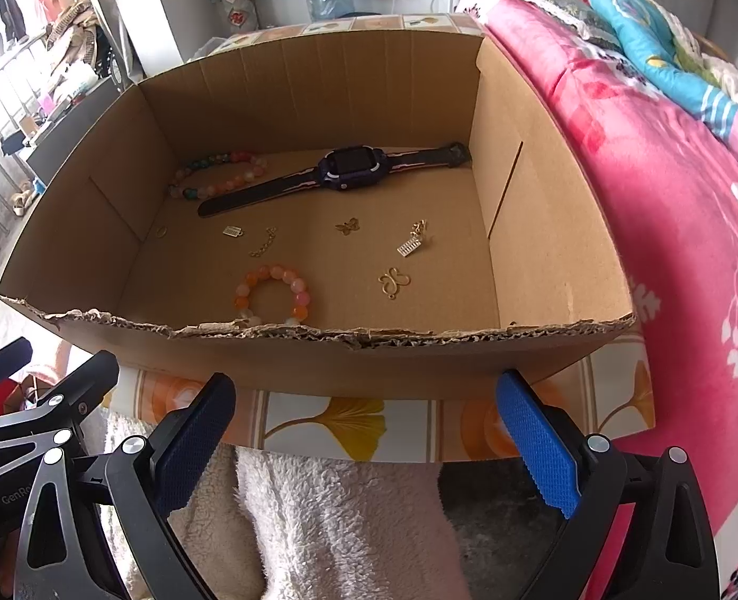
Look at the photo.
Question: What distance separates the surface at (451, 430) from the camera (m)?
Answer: 0.162

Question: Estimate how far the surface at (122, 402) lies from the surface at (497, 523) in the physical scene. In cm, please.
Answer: 63.5

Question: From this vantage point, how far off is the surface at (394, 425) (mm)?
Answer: 165

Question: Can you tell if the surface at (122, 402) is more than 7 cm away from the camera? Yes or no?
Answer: Yes.

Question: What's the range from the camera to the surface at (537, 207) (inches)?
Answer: 5.0

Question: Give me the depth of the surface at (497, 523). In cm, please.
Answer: 48.4

